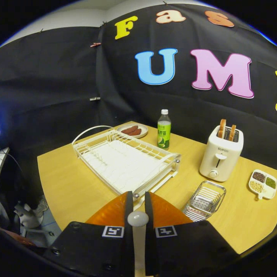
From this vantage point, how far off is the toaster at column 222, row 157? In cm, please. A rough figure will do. About 31 centimetres
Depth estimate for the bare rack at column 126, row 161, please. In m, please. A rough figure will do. About 0.49 metres
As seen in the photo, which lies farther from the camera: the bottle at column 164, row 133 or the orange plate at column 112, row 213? The bottle
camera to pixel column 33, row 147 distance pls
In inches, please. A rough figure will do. About 29 inches
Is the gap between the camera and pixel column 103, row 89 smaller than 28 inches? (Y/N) N
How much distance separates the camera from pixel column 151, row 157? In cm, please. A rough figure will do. About 51 centimetres
